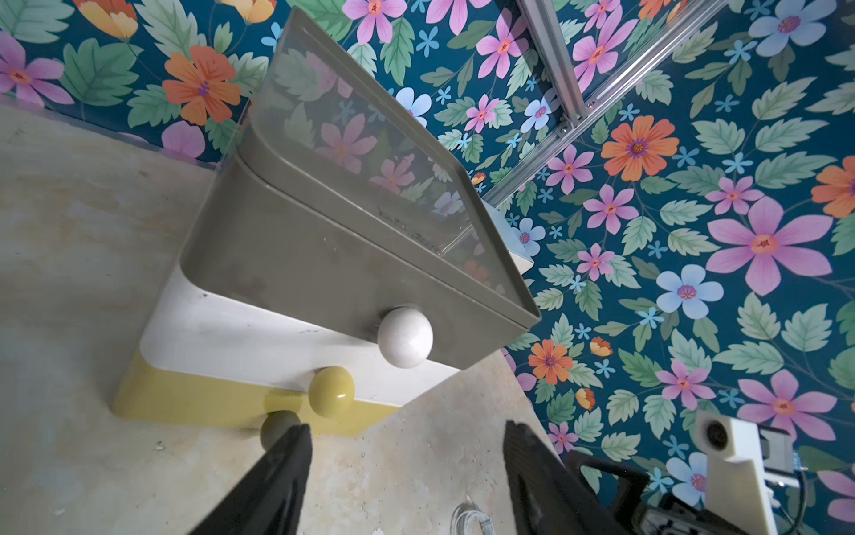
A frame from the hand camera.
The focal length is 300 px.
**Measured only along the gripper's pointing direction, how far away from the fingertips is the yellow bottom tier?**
6.5 cm

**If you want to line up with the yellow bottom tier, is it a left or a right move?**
left

